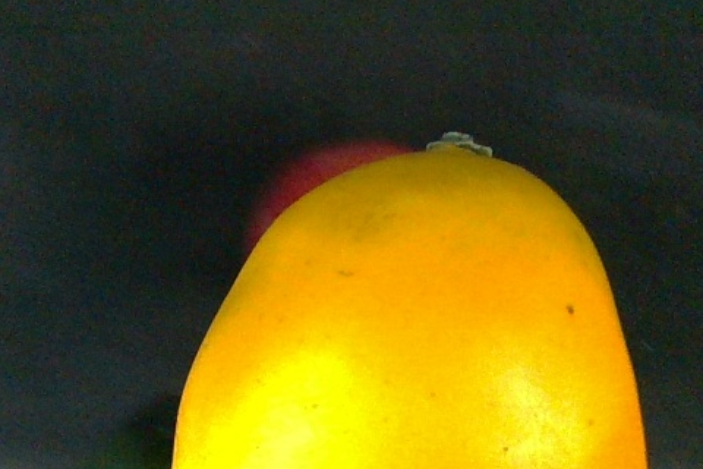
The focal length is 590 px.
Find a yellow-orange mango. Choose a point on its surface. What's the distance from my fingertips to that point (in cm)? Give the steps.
Where the fingertips would meet: pixel (374, 446), depth ≈ 10.0 cm
Yellow-orange mango: pixel (416, 425), depth ≈ 6.3 cm
Forward = object depth - fingertip depth = 6.3 - 10.0 = -3.7 cm
Right of the fingertips ≈ 0.2 cm
Down from the fingertips ≈ -1.1 cm
Distance = sqrt(forward^2 + right^2 + down^2) = sqrt((-3.7)^2 + 0.2^2 + (-1.1)^2) = 3.9 cm
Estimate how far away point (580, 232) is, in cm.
7.8
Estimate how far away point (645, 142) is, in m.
0.232
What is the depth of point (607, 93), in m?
0.237
